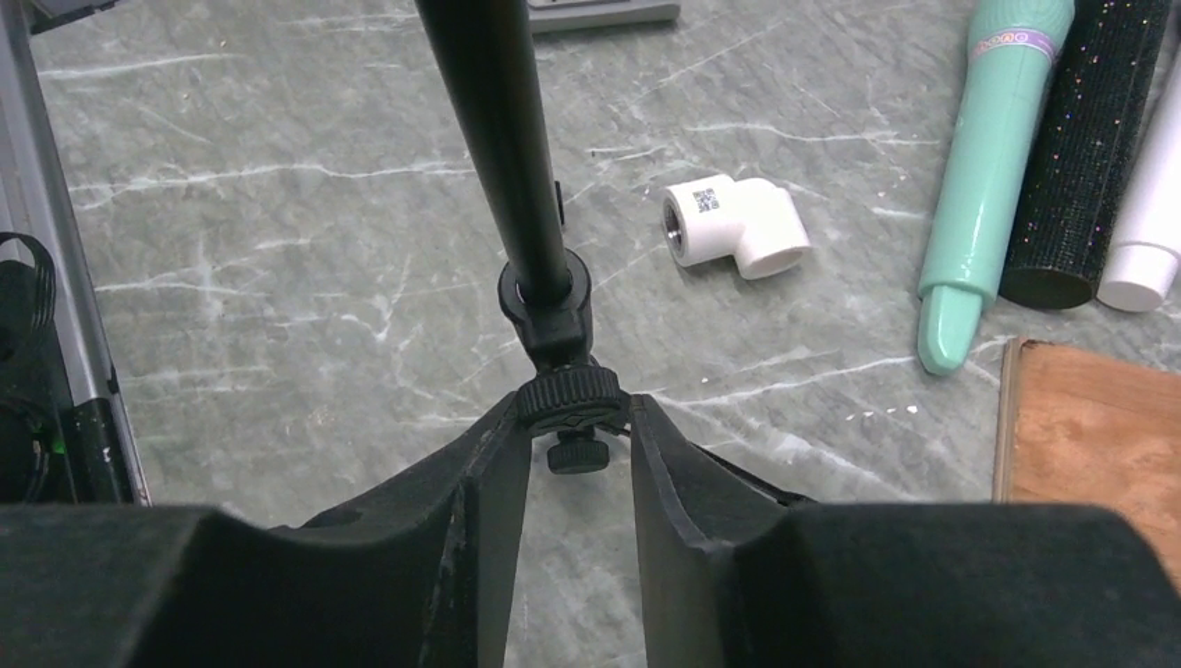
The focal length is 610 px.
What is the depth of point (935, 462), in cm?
26.6
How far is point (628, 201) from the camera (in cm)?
30.7
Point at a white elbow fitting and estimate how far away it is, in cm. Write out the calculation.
Location: (727, 219)
Edges: (665, 227), (802, 227)
Apparent size = 802 − 665 = 137 px
Actual size ≈ 6.2 cm
Distance = focal length × actual size / apparent size = 610 × 6.2 / 137 = 27.6 cm
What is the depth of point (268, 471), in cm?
26.6
